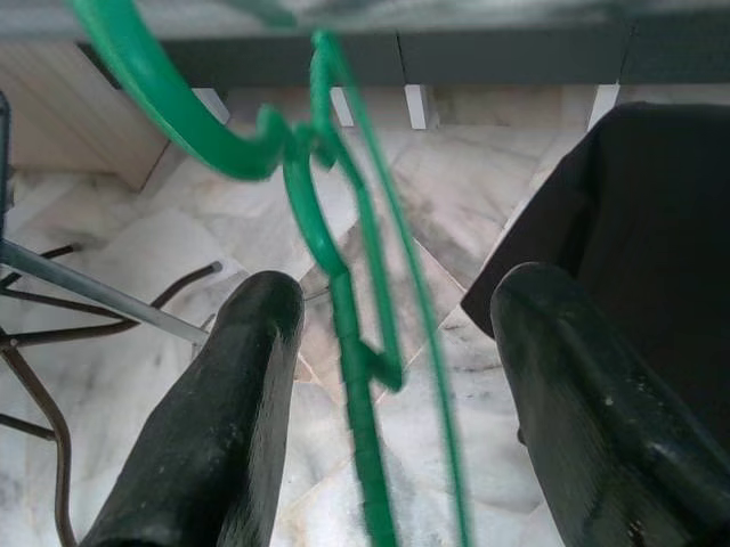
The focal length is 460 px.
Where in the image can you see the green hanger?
(353, 343)

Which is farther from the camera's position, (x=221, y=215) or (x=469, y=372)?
(x=221, y=215)

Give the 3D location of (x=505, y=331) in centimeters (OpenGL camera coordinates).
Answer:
(2.8, -1.2, -9.6)

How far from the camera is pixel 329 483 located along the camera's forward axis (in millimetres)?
755

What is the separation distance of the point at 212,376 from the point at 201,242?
1059mm

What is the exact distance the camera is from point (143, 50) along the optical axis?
6.9 centimetres

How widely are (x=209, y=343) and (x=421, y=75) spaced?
86.6cm

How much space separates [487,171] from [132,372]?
85.1cm

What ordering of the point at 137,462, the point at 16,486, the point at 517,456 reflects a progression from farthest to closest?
the point at 16,486 > the point at 517,456 > the point at 137,462

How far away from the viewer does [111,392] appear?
0.919 m

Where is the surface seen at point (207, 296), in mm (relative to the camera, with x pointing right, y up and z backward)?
(-352, -47, -977)

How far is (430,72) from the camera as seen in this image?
830 mm

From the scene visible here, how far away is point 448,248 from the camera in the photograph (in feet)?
2.985

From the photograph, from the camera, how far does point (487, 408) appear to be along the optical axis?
0.760 metres

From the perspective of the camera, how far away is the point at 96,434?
88.4cm

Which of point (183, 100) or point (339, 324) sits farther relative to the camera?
point (339, 324)

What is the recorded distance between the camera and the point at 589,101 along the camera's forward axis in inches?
39.57

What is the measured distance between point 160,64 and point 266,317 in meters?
0.043
